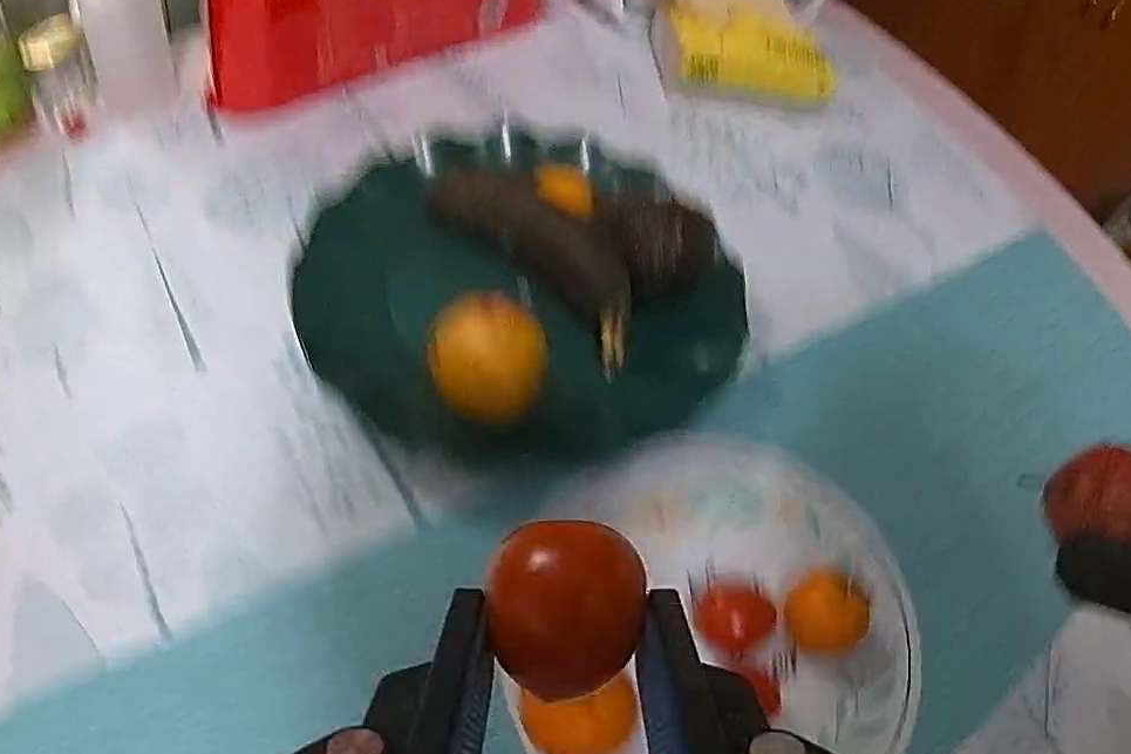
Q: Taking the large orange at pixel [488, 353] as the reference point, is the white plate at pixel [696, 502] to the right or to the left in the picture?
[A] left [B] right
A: [B] right
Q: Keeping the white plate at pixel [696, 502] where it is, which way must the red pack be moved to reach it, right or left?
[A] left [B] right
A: [B] right
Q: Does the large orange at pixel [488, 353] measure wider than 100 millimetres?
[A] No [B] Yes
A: [A] No
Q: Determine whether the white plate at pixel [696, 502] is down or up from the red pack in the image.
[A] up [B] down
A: [B] down
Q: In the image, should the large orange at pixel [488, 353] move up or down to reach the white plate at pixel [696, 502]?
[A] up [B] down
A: [B] down
